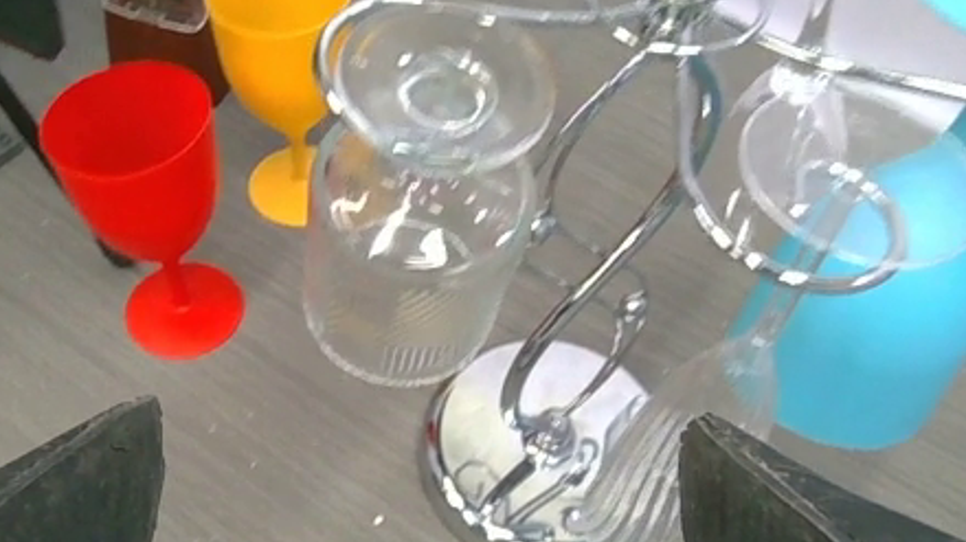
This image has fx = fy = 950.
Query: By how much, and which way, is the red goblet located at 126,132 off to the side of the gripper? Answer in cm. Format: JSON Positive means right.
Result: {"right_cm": -16.4}
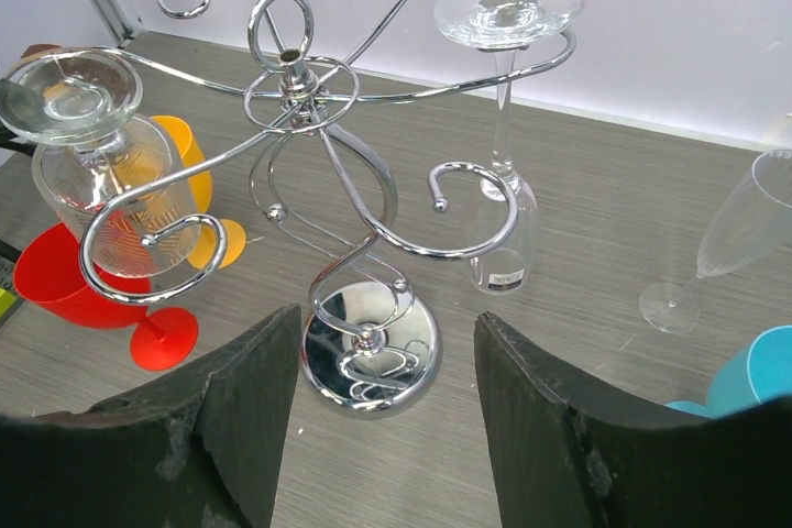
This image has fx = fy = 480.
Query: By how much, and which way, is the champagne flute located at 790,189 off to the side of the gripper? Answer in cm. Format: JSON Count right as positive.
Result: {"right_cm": 29.1}
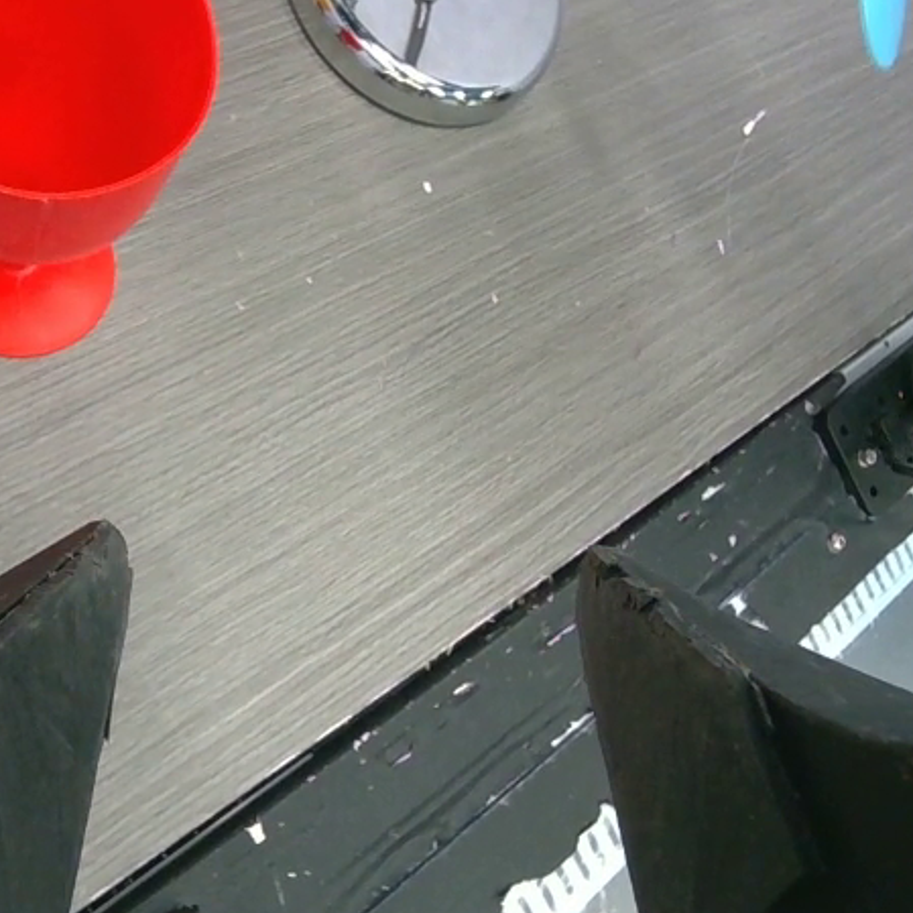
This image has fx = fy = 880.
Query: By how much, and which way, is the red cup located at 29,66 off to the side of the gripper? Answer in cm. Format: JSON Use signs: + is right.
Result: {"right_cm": -9.6}
